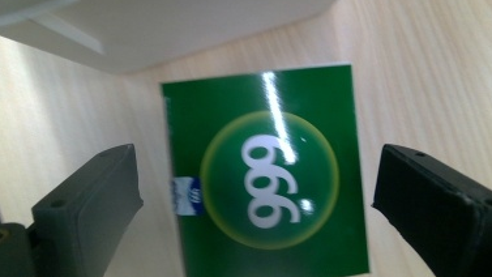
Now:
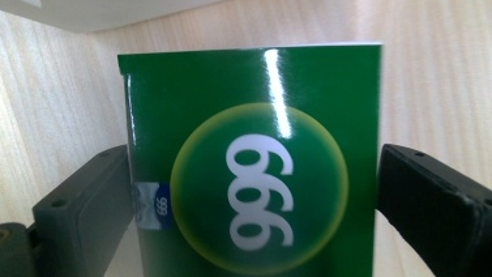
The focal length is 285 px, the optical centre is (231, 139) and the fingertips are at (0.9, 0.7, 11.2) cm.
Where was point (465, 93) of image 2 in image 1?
[438, 103]
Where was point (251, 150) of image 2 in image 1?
[260, 147]
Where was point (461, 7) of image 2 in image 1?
[423, 34]
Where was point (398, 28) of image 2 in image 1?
[374, 53]
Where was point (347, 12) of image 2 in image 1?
[330, 44]
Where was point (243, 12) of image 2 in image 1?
[245, 49]
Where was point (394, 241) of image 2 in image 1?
[396, 240]
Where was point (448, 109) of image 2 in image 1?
[426, 117]
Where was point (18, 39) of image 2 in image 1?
[64, 83]
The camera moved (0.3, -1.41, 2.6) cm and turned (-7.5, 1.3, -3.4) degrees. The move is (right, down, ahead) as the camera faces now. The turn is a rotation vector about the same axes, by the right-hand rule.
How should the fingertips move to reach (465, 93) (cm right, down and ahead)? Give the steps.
Match in image 1: (438, 103)
Lens distortion: small
Without the rotation = (438, 103) rotated by (7.5, -1.3, 3.4) degrees = (436, 78)
Shift in x = 436 - 465 = -29 px
Pixels from centre = 436 - 231 = 205 px
Depth = (focal length × move right - pixels from centre × move ahead) / shift = (285 × 0.3 - 205 × 2.6) / (-29) = (85.5 - 533) / (-29) = -447.5 / (-29) = 15.4 cm
Right of the camera ≈ 12.8 cm
Down from the camera ≈ -2.5 cm
From the fingertips = (right, down, depth) - fingertips = (12.8, -2.5, 15.4) - (0.9, 0.7, 11.2) = (11.9, -3.2, 4.2) cm
Between the fingers? no
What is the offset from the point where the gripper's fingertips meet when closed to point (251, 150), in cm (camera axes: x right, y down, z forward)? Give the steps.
Match in image 1: (260, 147)
Lens distortion: small
Without the rotation = (260, 147) rotated by (7.5, -1.3, 3.4) degrees = (254, 111)
Shift in y = 111 - 150 = -39 px
Pixels from centre = 111 - 139 = -28 px
Depth = (focal length × move down - pixels from centre × move ahead) / shift = (285 × (-1.41) - (-28) × 2.6) / (-39) = (-401.85 - (-72.8)) / (-39) = -329.05 / (-39) = 8.4 cm
Right of the camera = (x - centre x) × depth / focal length = (251 - 231) × 8.4 / 285 = 0.6 cm
Down from the camera = (y - centre y) × depth / focal length = (150 - 139) × 8.4 / 285 = 0.3 cm
From the fingertips = (right, down, depth) - fingertips = (0.6, 0.3, 8.4) - (0.9, 0.7, 11.2) = (-0.3, -0.4, -2.8) cm
Between the fingers? maybe
